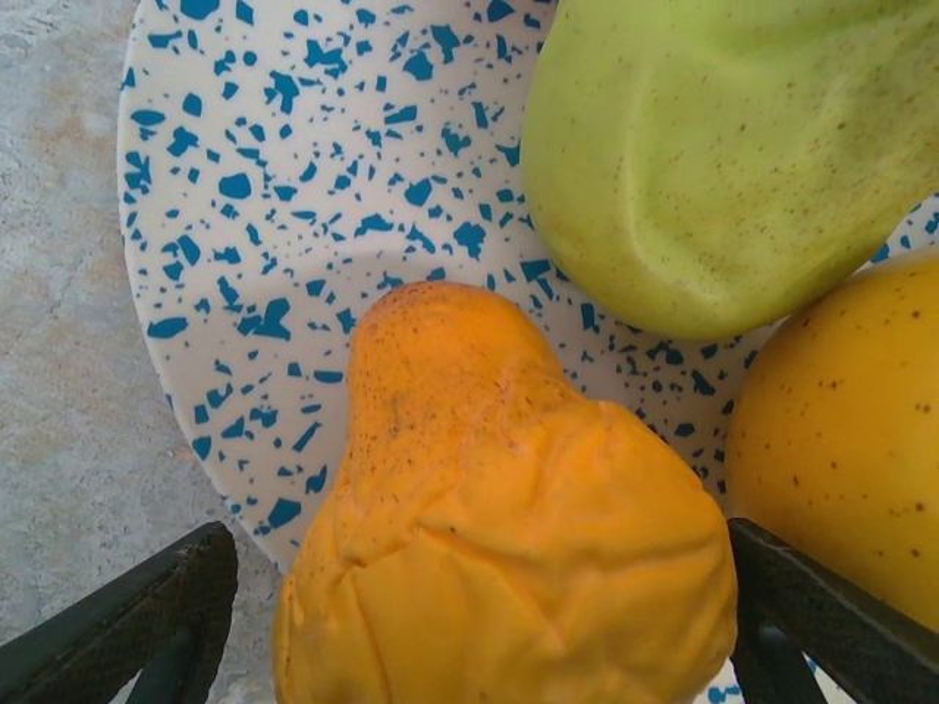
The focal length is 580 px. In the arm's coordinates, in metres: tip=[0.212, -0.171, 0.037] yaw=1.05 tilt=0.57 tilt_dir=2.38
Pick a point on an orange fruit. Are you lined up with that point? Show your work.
Orange fruit: pixel (501, 543)
Spot straight below the gripper: (475, 552)
Error right in the picture: about -0.002 m
Error up in the picture: about 0.008 m
Picture right, in the arm's axes = (cos(yaw), sin(yaw)) = (cos(1.05), sin(1.05)) = (0.498, 0.867)
Picture up, in the arm's axes = (-sin(yaw), cos(yaw)) = (-0.867, 0.498)
Move = error right * picture right + error up * picture up = -0.002 * (0.498, 0.867) + 0.008 * (-0.867, 0.498) = (-0.008, 0.002) m
New position = tip + move = (0.212, -0.171) + (-0.008, 0.002) = (0.204, -0.169) m
Length of the move = sqrt((-0.008)^2 + 0.002^2) = 0.008 m
Lined up (within 0.02 m)? 0.008 < 0.02, so yes
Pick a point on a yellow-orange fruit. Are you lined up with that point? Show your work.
Yellow-orange fruit: pixel (844, 440)
Spot straight below the gripper: (475, 552)
Error right in the picture: about 0.048 m
Error up in the picture: about 0.019 m
Picture right, in the arm's axes = (cos(yaw), sin(yaw)) = (cos(1.05), sin(1.05)) = (0.498, 0.867)
Picture up, in the arm's axes = (-sin(yaw), cos(yaw)) = (-0.867, 0.498)
Move = error right * picture right + error up * picture up = 0.048 * (0.498, 0.867) + 0.019 * (-0.867, 0.498) = (0.007, 0.051) m
New position = tip + move = (0.212, -0.171) + (0.007, 0.051) = (0.219, -0.120) m
Length of the move = sqrt(0.007^2 + 0.051^2) = 0.051 m
Lined up (within 0.02 m)? 0.051 >= 0.02, so no
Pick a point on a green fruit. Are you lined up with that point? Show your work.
Green fruit: pixel (718, 163)
Spot straight below the gripper: (475, 552)
Error right in the picture: about 0.029 m
Error up in the picture: about 0.057 m
Picture right, in the arm's axes = (cos(yaw), sin(yaw)) = (cos(1.05), sin(1.05)) = (0.498, 0.867)
Picture up, in the arm's axes = (-sin(yaw), cos(yaw)) = (-0.867, 0.498)
Move = error right * picture right + error up * picture up = 0.029 * (0.498, 0.867) + 0.057 * (-0.867, 0.498) = (-0.035, 0.054) m
New position = tip + move = (0.212, -0.171) + (-0.035, 0.054) = (0.177, -0.117) m
Length of the move = sqrt((-0.035)^2 + 0.054^2) = 0.064 m
Lined up (within 0.02 m)? 0.064 >= 0.02, so no
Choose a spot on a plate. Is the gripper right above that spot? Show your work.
Plate: pixel (294, 189)
Spot straight below the gripper: (475, 552)
Error right in the picture: about -0.034 m
Error up in the picture: about 0.070 m
Picture right, in the arm's axes = (cos(yaw), sin(yaw)) = (cos(1.05), sin(1.05)) = (0.498, 0.867)
Picture up, in the arm's axes = (-sin(yaw), cos(yaw)) = (-0.867, 0.498)
Move = error right * picture right + error up * picture up = -0.034 * (0.498, 0.867) + 0.070 * (-0.867, 0.498) = (-0.078, 0.005) m
New position = tip + move = (0.212, -0.171) + (-0.078, 0.005) = (0.134, -0.166) m
Length of the move = sqrt((-0.078)^2 + 0.005^2) = 0.078 m
Lined up (within 0.02 m)? 0.078 >= 0.02, so no
